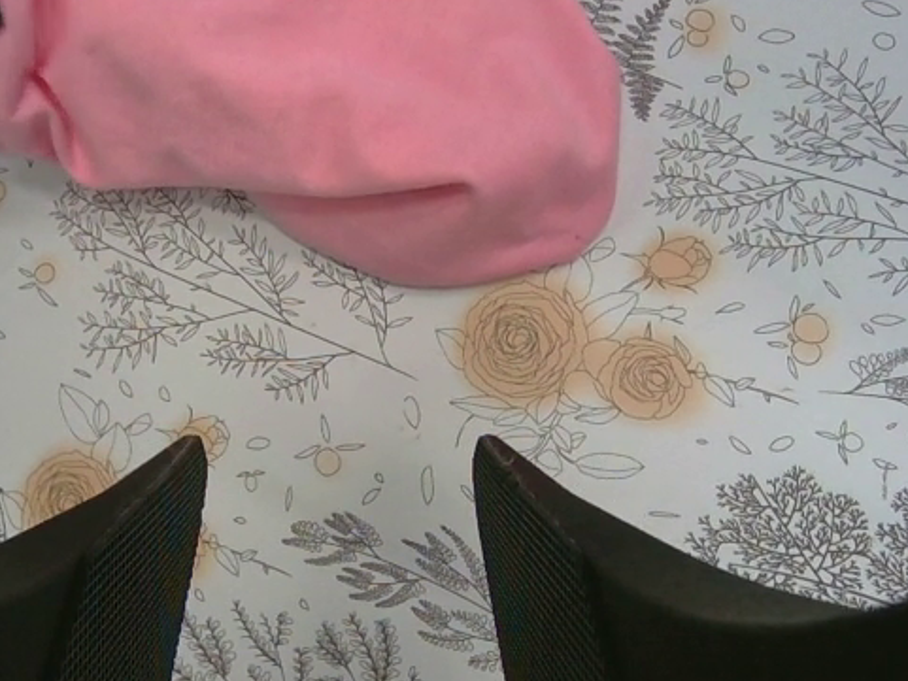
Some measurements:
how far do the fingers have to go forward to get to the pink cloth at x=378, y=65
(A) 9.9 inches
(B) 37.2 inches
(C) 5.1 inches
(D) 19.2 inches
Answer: (C) 5.1 inches
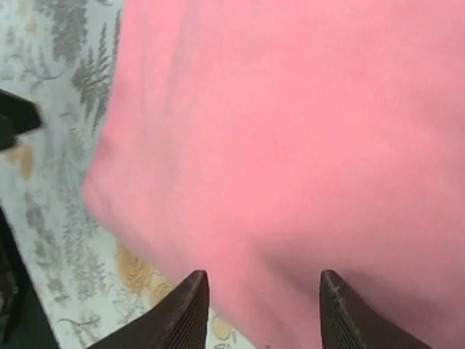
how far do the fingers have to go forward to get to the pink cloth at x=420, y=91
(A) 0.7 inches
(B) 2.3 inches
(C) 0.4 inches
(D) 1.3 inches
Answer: (D) 1.3 inches
